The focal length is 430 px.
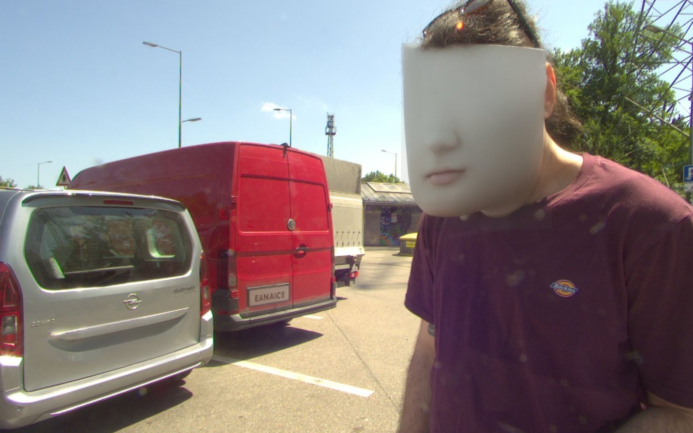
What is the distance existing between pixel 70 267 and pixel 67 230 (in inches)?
10.6

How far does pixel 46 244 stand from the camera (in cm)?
295

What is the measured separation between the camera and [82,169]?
23.2 ft

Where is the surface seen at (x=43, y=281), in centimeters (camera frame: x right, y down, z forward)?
(-223, 42, 277)

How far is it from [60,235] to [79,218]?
0.70ft

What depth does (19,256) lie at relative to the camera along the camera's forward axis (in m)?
2.67

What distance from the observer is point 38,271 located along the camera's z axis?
106 inches

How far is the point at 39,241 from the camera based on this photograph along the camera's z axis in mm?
2761

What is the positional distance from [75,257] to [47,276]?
21 cm

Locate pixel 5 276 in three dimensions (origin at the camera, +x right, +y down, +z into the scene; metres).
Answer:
(-2.33, 0.36, 2.60)

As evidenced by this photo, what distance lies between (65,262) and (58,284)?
32 centimetres

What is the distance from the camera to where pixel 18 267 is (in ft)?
8.74

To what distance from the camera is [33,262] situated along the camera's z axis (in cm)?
266

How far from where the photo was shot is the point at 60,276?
115 inches

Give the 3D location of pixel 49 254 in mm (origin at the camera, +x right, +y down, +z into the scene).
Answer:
(-2293, 255, 2910)

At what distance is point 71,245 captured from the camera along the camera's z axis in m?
3.19
